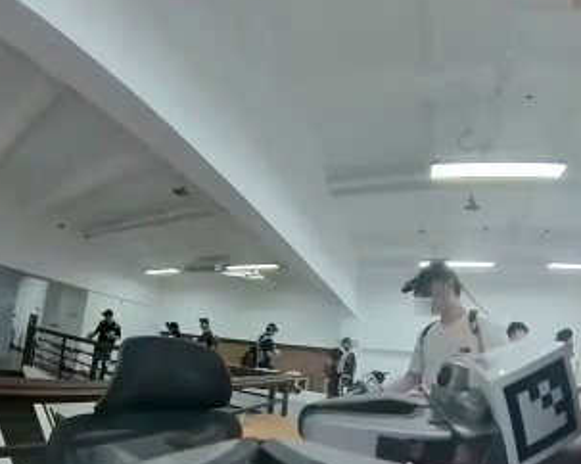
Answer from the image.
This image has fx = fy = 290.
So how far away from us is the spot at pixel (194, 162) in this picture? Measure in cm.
142.0 centimetres.
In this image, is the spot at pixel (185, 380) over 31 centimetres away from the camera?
Yes.
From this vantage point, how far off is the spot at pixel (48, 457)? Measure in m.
0.293 metres.
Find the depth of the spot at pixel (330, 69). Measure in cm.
186.6 centimetres.
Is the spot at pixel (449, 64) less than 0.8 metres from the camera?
No.
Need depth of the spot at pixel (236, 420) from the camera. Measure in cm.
66.9 centimetres.
